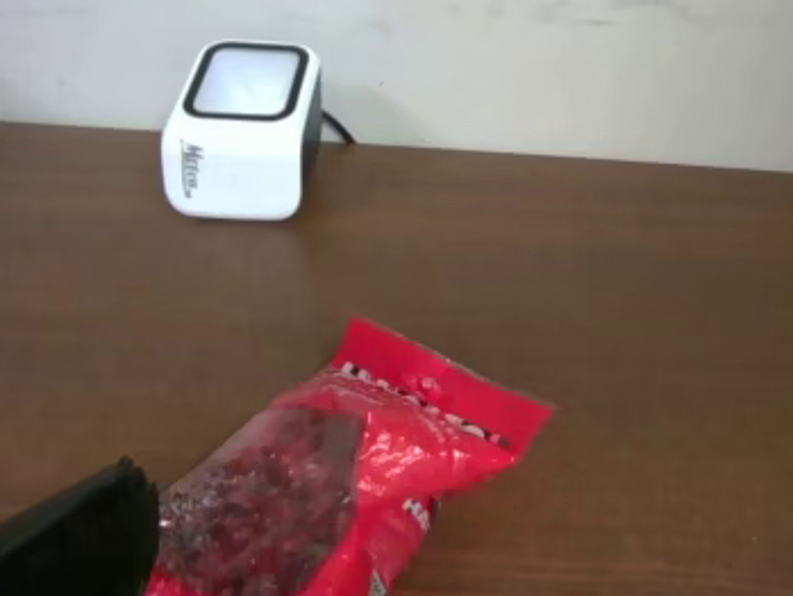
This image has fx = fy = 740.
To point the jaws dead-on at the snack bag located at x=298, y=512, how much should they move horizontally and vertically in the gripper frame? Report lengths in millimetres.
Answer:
left 72; down 120
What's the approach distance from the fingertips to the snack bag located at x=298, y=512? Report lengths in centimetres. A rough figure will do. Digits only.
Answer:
12
